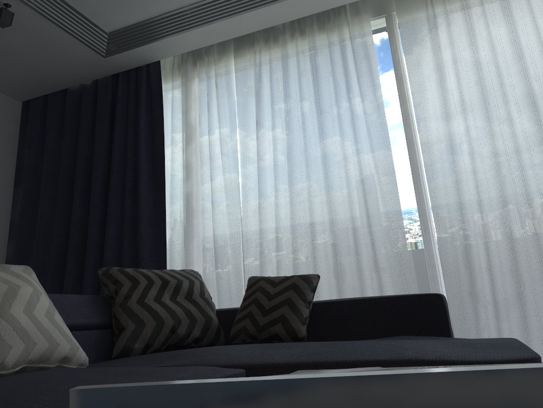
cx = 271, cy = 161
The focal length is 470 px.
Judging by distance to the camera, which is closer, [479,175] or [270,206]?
[479,175]

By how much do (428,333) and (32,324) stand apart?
5.28 feet

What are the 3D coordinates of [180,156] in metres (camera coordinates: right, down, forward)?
(-0.73, -0.04, 3.75)

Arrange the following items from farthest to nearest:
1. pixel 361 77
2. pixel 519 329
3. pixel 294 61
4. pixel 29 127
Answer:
pixel 29 127
pixel 294 61
pixel 361 77
pixel 519 329

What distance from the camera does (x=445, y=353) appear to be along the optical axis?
1.40 metres

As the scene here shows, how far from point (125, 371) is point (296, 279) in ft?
3.80

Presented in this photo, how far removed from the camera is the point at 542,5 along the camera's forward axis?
2.90 m

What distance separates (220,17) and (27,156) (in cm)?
222

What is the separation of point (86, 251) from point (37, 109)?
1.55m

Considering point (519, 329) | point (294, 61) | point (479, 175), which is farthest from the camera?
point (294, 61)

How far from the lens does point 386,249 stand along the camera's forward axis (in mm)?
2931

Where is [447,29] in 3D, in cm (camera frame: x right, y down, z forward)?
(116, -87, 309)

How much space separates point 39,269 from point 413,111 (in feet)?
10.4

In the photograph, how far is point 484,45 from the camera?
3.00m

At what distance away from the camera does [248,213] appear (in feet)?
11.0

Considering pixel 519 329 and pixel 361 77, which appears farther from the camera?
pixel 361 77

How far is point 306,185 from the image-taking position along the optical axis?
3.23 meters

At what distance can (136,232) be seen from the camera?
3.64 m

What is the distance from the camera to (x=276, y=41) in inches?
145

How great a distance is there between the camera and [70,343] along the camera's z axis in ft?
5.28

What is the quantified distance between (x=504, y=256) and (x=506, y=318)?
1.08ft

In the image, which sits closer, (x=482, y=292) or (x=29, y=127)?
(x=482, y=292)

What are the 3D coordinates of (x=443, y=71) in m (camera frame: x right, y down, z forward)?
(1.09, -0.58, 2.98)
